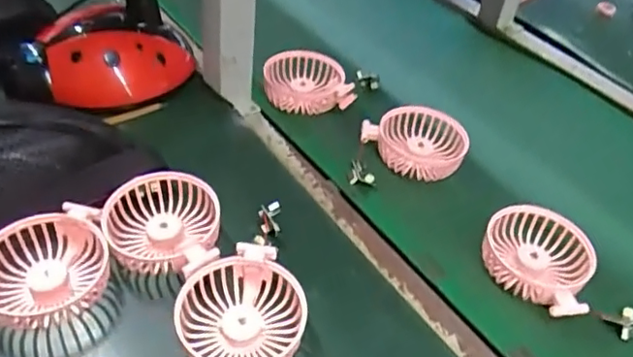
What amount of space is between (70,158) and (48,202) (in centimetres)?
3.8

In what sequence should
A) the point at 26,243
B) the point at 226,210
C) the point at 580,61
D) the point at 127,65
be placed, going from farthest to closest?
1. the point at 580,61
2. the point at 127,65
3. the point at 226,210
4. the point at 26,243

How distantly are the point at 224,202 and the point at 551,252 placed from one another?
0.287 meters

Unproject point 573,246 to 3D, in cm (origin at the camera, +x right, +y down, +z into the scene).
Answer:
(22.0, 5.8, 49.2)

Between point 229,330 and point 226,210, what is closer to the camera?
point 229,330

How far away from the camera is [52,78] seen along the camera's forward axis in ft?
1.991

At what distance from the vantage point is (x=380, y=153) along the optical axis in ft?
1.878

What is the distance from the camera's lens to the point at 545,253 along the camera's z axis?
19.56 inches

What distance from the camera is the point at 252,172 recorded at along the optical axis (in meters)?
0.516

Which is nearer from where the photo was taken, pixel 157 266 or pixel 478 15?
pixel 157 266

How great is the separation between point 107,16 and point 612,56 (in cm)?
64.1

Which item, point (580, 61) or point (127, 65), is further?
point (580, 61)

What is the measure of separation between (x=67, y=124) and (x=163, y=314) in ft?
0.551

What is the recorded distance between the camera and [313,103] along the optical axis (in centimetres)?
62.5

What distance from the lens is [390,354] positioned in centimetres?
40.8

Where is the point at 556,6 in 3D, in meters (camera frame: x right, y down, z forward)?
(0.433, -0.310, 1.035)

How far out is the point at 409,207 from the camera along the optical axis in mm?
551

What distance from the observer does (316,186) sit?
545 millimetres

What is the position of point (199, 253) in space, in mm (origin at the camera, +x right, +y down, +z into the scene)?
(-87, 56, 428)

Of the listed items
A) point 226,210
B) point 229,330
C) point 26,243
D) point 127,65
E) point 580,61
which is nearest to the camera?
point 229,330

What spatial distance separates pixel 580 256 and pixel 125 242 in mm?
376

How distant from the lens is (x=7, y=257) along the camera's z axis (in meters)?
0.435

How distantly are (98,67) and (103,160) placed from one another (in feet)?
0.508
